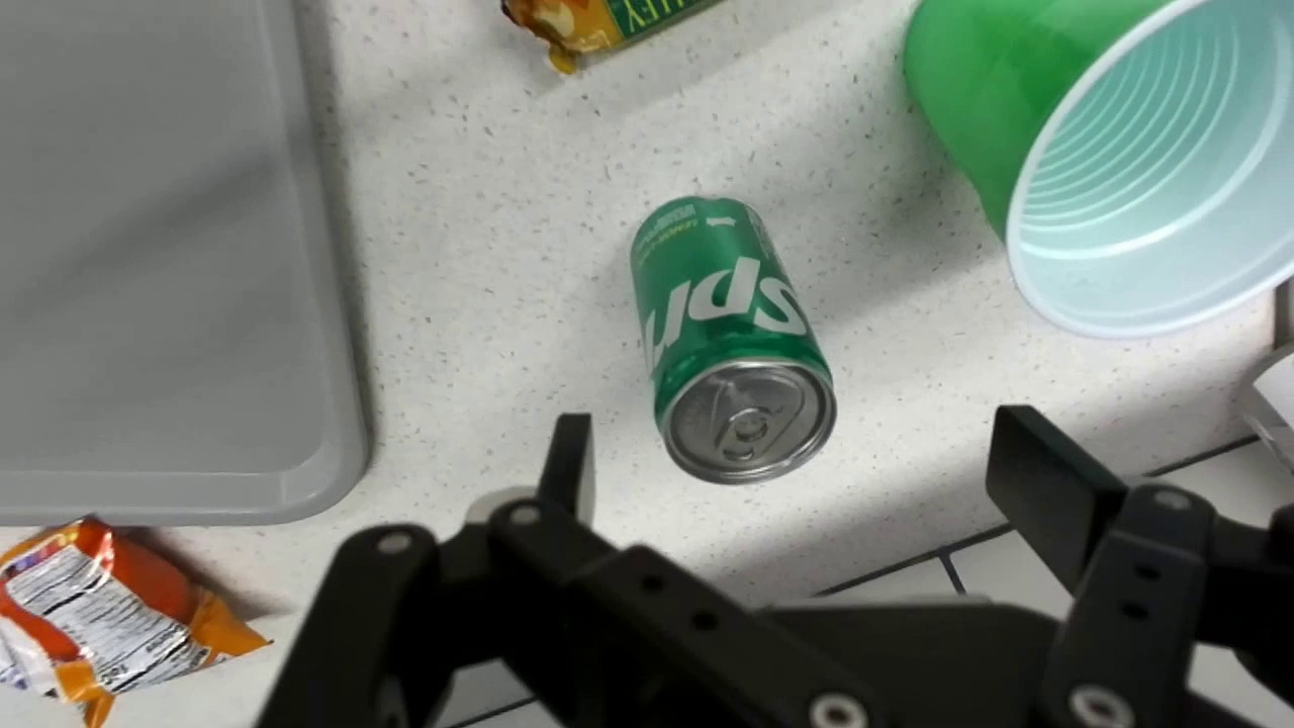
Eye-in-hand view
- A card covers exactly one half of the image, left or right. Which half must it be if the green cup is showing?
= left
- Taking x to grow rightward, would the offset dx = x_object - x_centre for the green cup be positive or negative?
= positive
